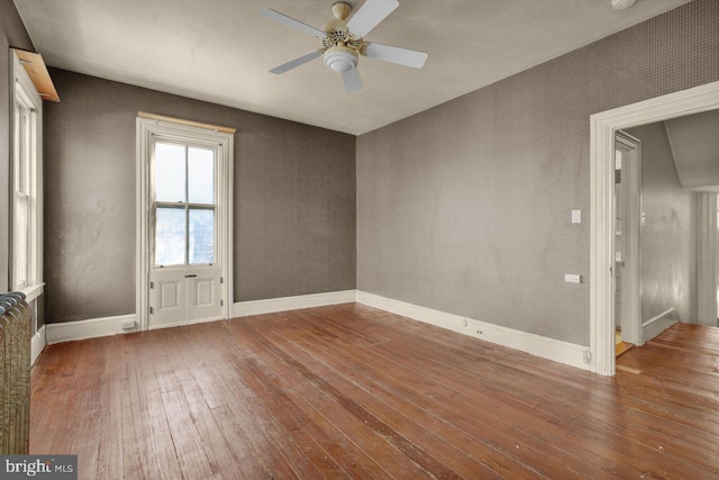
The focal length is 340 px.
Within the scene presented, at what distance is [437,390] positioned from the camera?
2746 mm

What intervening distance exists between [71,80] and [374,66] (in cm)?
342

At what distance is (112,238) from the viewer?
4.10 meters

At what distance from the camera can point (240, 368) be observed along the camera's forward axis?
10.4 feet

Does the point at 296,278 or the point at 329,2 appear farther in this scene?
the point at 296,278

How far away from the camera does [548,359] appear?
11.2 feet

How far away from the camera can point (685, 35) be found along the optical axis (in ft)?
8.50

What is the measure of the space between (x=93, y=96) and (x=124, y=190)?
111cm

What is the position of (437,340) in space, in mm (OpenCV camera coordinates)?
(920, 1178, 4039)

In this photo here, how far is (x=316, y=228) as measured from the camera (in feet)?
18.9

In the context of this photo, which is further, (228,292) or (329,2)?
(228,292)

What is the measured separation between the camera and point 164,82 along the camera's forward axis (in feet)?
13.5

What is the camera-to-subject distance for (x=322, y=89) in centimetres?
422

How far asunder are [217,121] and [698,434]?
5.68m

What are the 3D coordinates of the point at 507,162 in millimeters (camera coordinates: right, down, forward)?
(1656, -869, 3842)

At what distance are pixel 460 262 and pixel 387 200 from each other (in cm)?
171

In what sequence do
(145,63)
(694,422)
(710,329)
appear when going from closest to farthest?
(694,422) → (145,63) → (710,329)

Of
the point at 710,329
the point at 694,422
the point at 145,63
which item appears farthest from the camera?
the point at 710,329

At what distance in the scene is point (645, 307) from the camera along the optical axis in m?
4.03

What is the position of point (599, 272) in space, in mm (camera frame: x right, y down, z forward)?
(2146, 291, 3066)

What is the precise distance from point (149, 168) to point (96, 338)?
6.94 feet

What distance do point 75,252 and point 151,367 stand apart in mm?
1802

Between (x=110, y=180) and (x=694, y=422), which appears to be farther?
(x=110, y=180)
